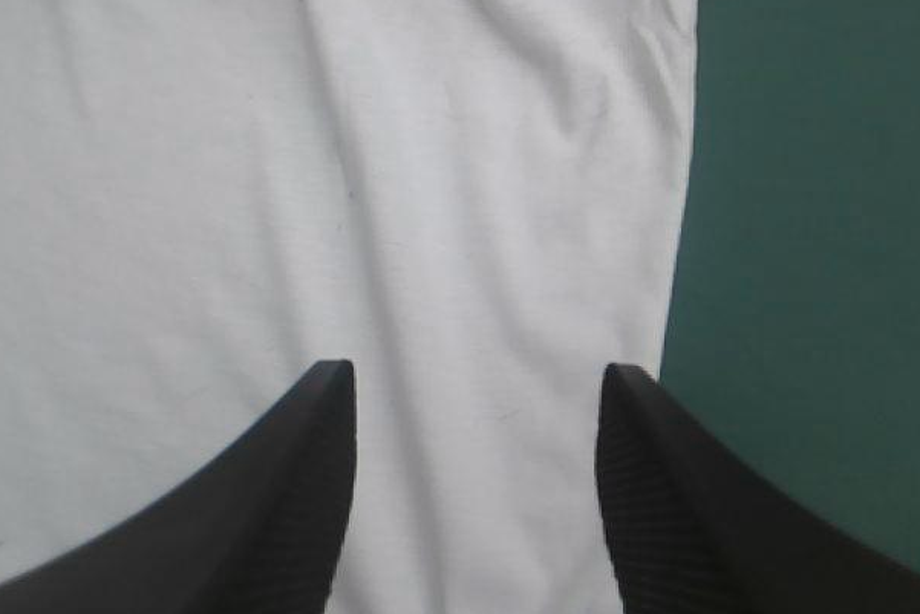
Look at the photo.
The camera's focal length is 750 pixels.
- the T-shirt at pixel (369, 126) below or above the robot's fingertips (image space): Above
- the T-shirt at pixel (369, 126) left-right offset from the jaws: Left by 44 mm
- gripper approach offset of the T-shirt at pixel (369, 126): 211 mm
